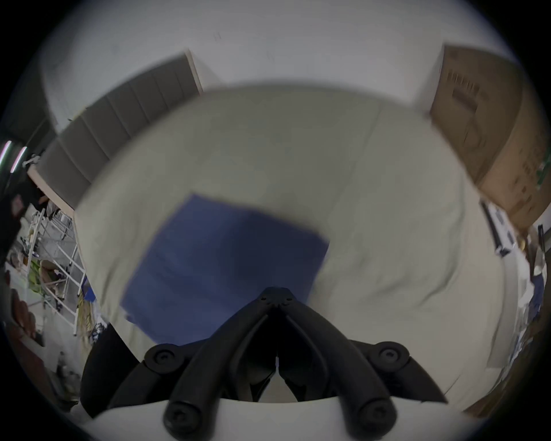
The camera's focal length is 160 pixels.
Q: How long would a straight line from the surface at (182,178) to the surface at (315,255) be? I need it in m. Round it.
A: 0.26 metres
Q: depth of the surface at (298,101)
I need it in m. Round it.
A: 0.38 metres
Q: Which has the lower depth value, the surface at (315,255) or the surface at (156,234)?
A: The surface at (315,255)
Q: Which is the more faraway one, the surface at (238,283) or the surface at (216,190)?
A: The surface at (216,190)
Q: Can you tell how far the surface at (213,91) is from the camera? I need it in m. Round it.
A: 0.56 metres
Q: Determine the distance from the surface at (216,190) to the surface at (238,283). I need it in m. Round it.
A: 0.14 metres
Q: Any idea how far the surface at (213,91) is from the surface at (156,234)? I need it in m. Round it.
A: 0.72 metres
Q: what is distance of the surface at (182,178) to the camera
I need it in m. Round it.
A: 0.26 metres
